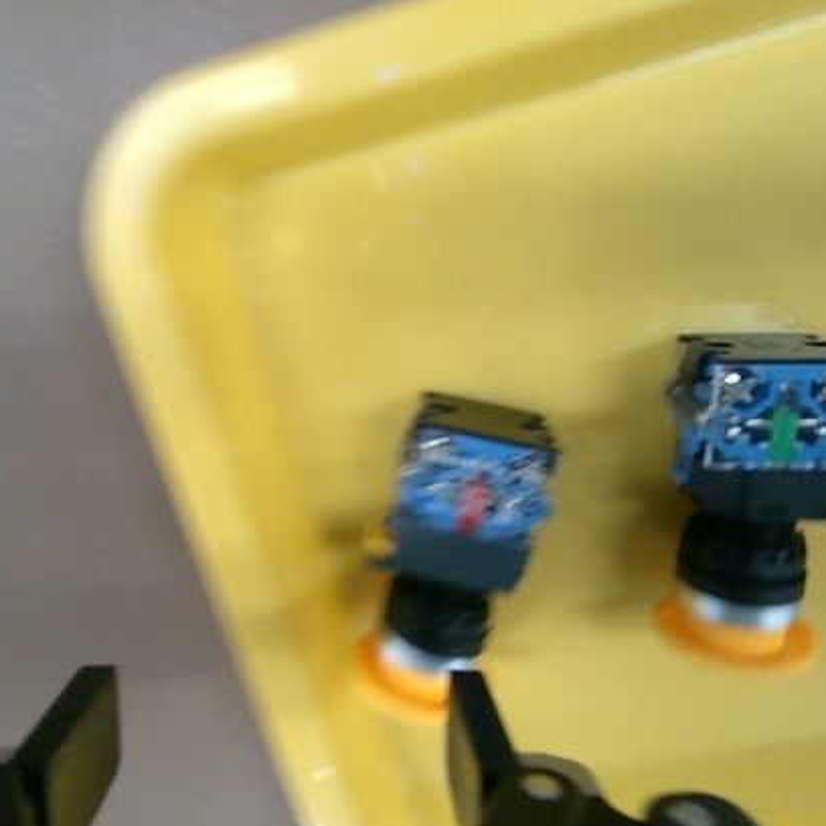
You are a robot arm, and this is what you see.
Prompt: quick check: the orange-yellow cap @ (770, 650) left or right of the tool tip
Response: right

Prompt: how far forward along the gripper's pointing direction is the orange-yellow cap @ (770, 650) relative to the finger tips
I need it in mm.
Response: 23

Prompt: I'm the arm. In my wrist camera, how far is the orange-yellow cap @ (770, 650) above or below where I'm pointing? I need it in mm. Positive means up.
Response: +2

